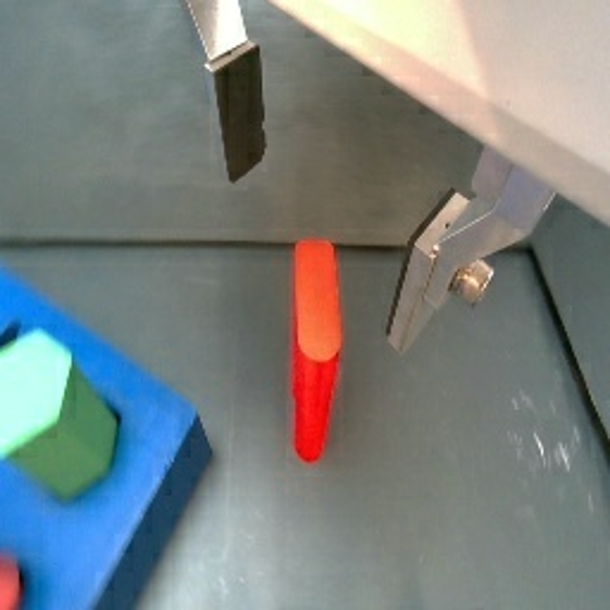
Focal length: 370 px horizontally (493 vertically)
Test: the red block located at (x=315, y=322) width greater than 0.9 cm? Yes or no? yes
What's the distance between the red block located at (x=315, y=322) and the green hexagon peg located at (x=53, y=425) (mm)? 112 mm
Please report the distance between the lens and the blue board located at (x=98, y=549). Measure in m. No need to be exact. 0.17 m
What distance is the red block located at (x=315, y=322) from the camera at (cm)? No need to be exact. 17 cm
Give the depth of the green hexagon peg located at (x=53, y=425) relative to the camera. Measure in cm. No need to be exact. 15 cm
